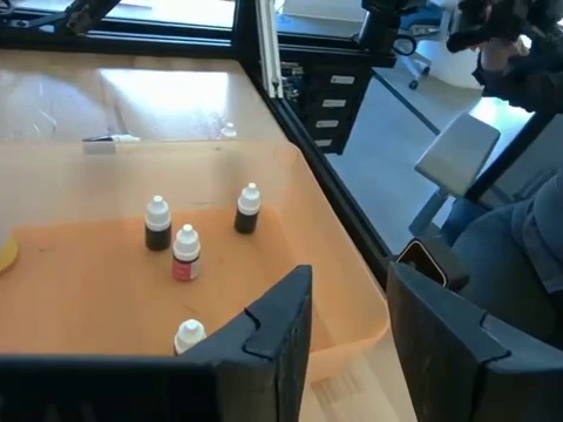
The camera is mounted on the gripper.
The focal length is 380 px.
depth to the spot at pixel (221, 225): 33.1 centimeters
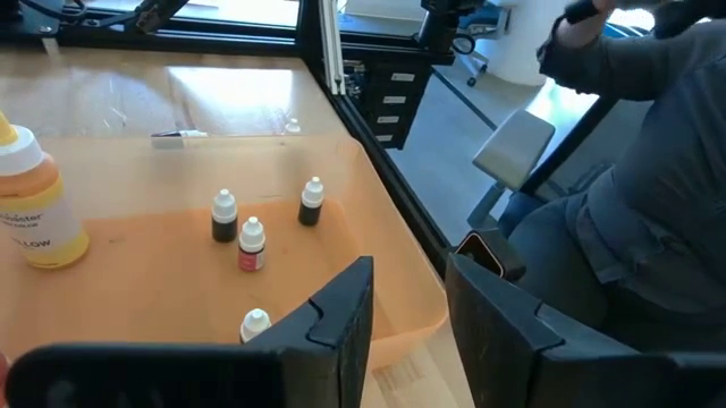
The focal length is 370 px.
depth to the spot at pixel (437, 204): 167.8 centimeters
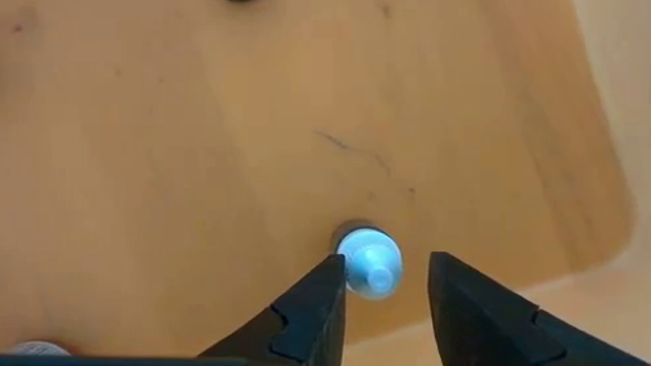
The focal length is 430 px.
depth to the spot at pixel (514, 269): 14.6 centimeters
